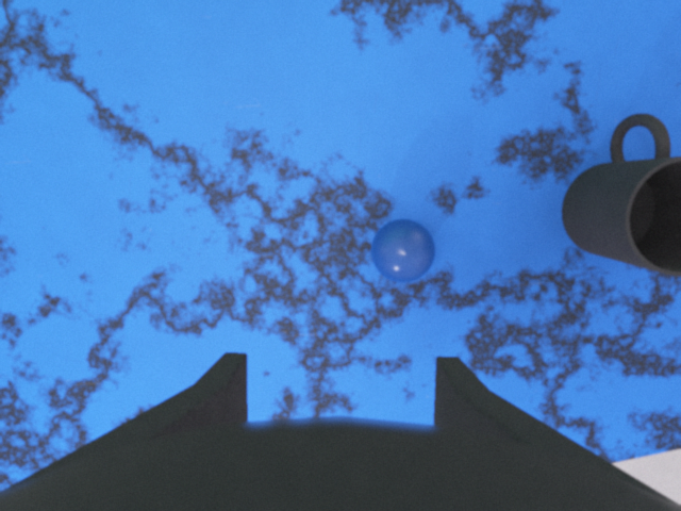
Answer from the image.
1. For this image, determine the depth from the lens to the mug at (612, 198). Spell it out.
thirty-eight centimetres
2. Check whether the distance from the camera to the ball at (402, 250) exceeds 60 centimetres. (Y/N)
N
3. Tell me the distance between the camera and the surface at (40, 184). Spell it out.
forty-six centimetres
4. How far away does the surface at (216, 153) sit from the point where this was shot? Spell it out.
forty-six centimetres
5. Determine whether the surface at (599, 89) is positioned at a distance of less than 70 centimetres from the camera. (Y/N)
Y
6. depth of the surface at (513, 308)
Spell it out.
forty-eight centimetres
